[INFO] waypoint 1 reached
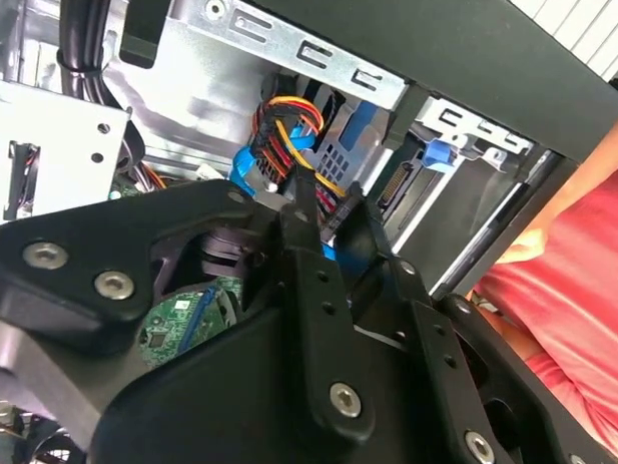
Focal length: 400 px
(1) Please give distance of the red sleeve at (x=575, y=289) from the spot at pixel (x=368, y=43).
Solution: 659 mm
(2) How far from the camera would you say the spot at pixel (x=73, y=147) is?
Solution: 117 mm
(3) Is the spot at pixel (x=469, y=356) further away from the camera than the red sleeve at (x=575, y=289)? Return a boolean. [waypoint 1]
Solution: false
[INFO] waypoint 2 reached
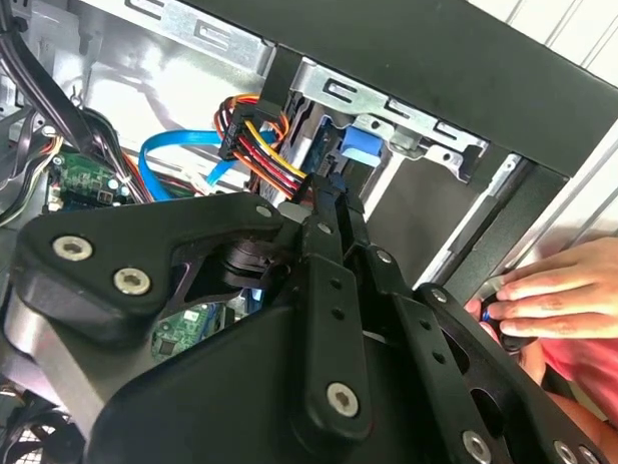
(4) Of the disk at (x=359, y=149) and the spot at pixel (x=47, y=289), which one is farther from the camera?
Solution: the disk at (x=359, y=149)
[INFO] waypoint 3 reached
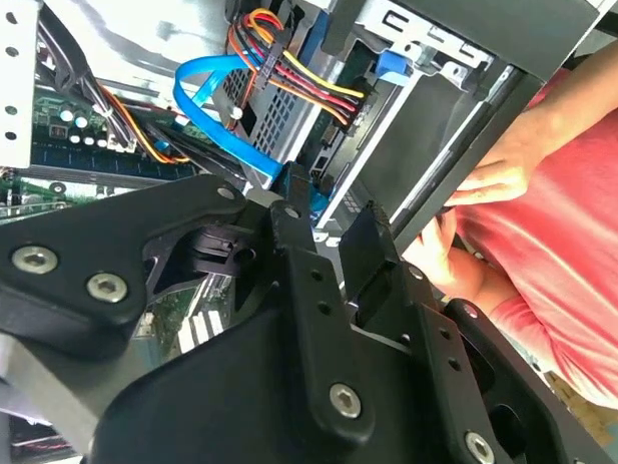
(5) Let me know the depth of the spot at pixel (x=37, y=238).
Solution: 67 mm
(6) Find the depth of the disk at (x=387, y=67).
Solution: 182 mm
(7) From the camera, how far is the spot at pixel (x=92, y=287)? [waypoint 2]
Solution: 64 mm
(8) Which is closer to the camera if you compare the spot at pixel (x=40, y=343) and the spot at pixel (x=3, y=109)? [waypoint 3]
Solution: the spot at pixel (x=40, y=343)
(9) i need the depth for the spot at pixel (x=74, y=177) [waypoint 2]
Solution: 311 mm
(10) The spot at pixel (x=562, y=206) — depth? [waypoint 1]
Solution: 505 mm
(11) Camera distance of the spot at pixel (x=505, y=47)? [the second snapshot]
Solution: 137 mm
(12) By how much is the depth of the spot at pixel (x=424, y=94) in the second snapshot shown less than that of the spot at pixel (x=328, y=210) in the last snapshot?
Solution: 102 mm
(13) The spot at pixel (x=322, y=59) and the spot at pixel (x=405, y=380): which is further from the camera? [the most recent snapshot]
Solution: the spot at pixel (x=322, y=59)
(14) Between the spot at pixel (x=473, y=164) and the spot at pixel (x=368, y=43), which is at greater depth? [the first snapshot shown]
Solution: the spot at pixel (x=473, y=164)
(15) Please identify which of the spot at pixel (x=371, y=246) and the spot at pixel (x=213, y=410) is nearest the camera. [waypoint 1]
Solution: the spot at pixel (x=213, y=410)
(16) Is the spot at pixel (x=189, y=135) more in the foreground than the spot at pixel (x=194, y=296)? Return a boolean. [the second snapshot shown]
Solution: false
